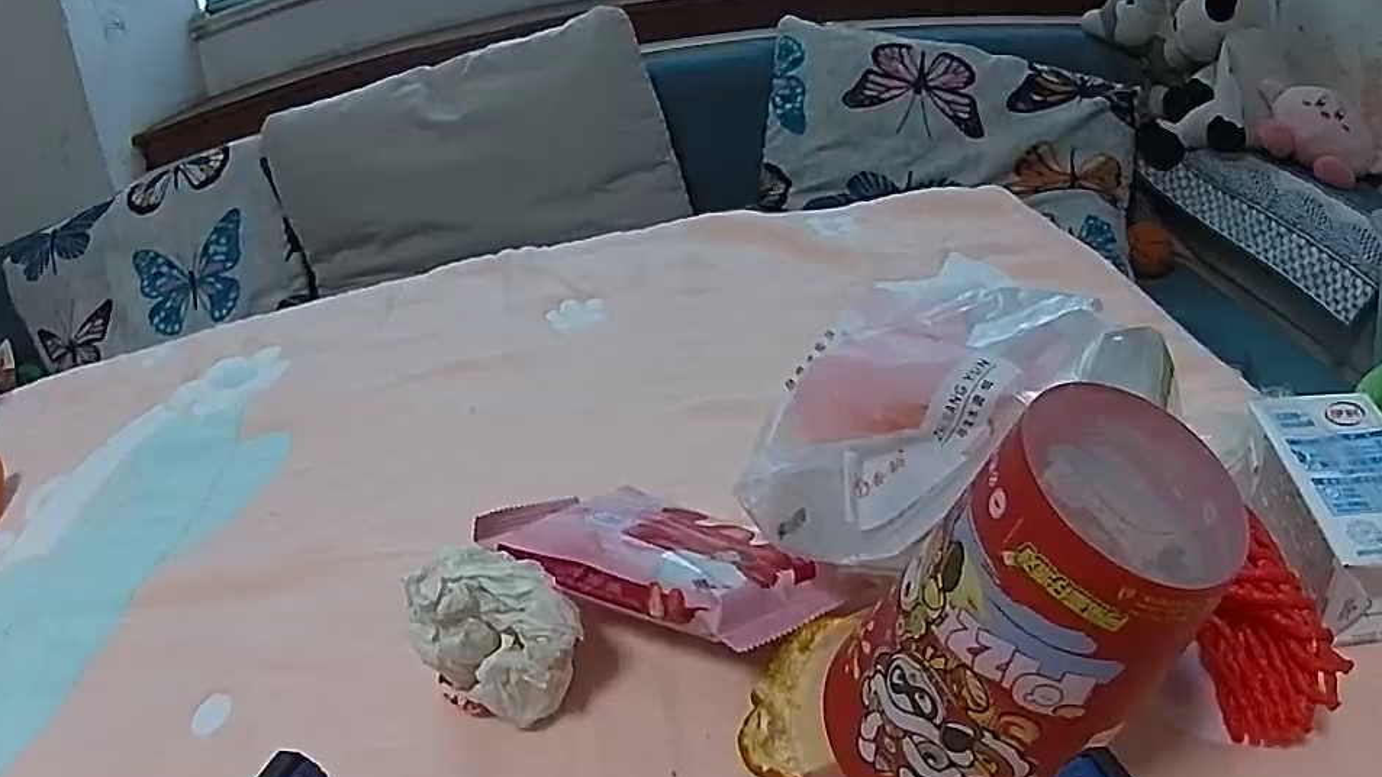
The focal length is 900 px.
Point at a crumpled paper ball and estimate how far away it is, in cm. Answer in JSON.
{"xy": [493, 632], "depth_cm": 27.8}
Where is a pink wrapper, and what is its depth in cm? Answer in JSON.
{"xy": [660, 570], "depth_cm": 28.6}
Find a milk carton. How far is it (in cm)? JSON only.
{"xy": [1363, 509], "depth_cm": 24.9}
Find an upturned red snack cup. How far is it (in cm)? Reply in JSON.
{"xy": [1023, 625], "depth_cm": 16.2}
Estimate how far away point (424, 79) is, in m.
1.18
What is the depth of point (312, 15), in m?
1.72
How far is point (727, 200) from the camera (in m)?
1.34
